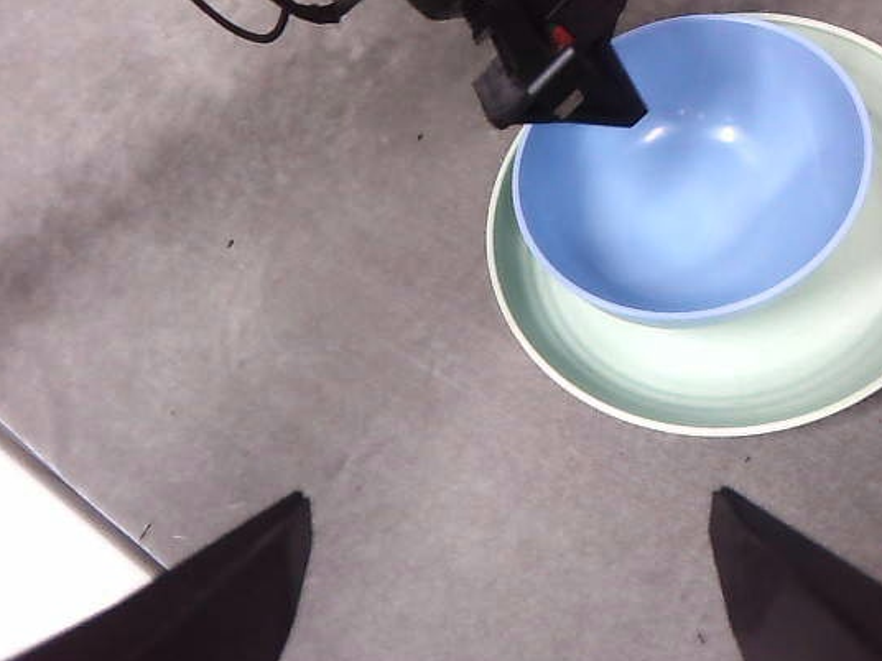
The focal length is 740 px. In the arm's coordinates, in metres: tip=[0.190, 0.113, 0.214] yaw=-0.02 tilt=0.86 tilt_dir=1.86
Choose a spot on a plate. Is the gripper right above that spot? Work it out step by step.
Plate: at (762, 364)
Spot straight below the gripper: (667, 613)
Gap right in the image ≈ 0.048 m
Gap up in the image ≈ 0.098 m
Image right, in the arm's axes = (cos(yaw), sin(yaw)) = (cos(-0.02), sin(-0.02)) = (1.000, -0.020)
Image up, in the arm's axes = (-sin(yaw), cos(yaw)) = (0.020, 1.000)
Move = gap right × image right + gap up × image up = 0.048 × (1.000, -0.020) + 0.098 × (0.020, 1.000) = (0.050, 0.097) m
Goal = tip + move = (0.190, 0.113) + (0.050, 0.097) = (0.240, 0.210) m
Distance to move = √(0.050² + 0.097²) = 0.109 m
Lined up (within 0.02 m)? 0.109 ≥ 0.02, so no
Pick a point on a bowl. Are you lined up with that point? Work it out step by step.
Bowl: at (693, 175)
Spot straight below the gripper: (667, 613)
Gap right in the image ≈ 0.028 m
Gap up in the image ≈ 0.196 m
Image right, in the arm's axes = (cos(yaw), sin(yaw)) = (cos(-0.02), sin(-0.02)) = (1.000, -0.020)
Image up, in the arm's axes = (-sin(yaw), cos(yaw)) = (0.020, 1.000)
Move = gap right × image right + gap up × image up = 0.028 × (1.000, -0.020) + 0.196 × (0.020, 1.000) = (0.032, 0.195) m
Goal = tip + move = (0.190, 0.113) + (0.032, 0.195) = (0.222, 0.308) m
Distance to move = √(0.032² + 0.195²) = 0.198 m
Lined up (within 0.02 m)? 0.198 ≥ 0.02, so no
